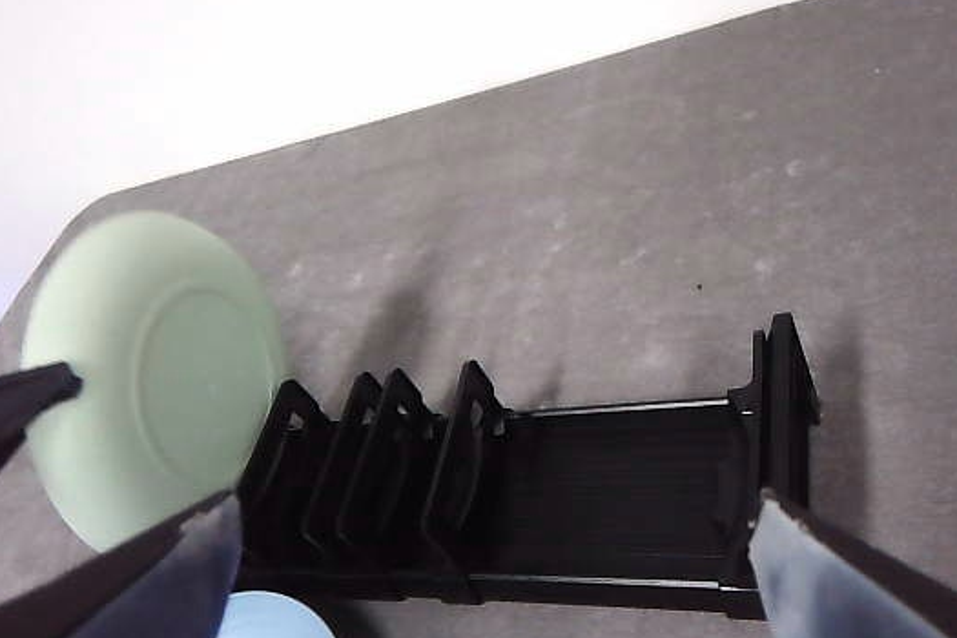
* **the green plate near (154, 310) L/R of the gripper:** Left
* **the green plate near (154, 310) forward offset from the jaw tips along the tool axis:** 29 centimetres
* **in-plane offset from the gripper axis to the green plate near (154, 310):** 18 centimetres to the left, 6 centimetres down
